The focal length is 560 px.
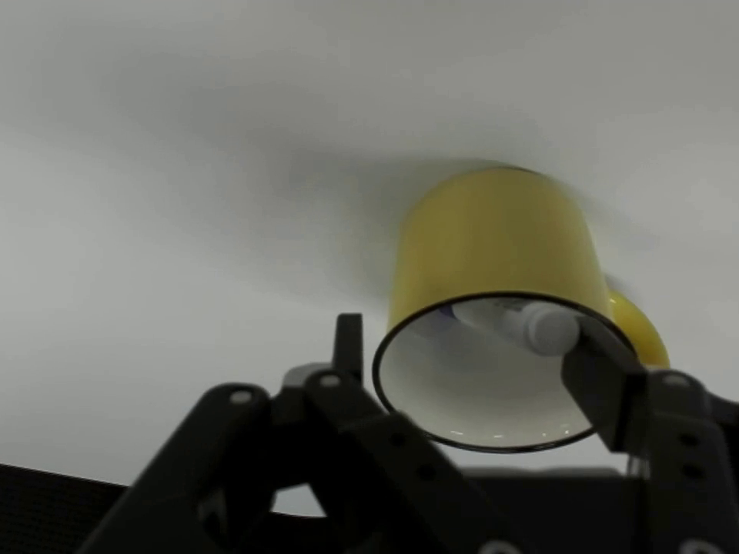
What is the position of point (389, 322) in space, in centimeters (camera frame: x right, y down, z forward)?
(0.7, 1.7, 20.6)

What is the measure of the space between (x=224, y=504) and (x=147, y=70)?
0.629 feet

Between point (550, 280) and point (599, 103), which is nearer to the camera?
point (550, 280)

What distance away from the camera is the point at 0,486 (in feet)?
2.387

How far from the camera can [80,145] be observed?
25.6 centimetres

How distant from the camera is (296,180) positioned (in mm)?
257

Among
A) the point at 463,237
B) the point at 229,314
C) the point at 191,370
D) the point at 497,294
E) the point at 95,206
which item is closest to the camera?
the point at 497,294

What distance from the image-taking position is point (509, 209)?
0.710 feet

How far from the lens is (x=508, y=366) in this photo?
10.12 inches

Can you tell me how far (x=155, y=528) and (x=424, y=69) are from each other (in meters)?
0.184

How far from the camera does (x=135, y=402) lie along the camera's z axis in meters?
0.408

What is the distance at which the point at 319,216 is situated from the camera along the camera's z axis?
271 mm

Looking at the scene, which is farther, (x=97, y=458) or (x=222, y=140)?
(x=97, y=458)

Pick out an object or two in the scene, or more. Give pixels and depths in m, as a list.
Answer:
- pen [546, 328]: 0.167 m
- cup [497, 231]: 0.205 m

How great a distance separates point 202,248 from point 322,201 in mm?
75

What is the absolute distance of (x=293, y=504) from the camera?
0.518m

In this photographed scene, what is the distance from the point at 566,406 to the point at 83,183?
0.796 feet

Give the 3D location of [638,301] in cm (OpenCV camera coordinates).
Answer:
(13.7, 1.2, 28.8)
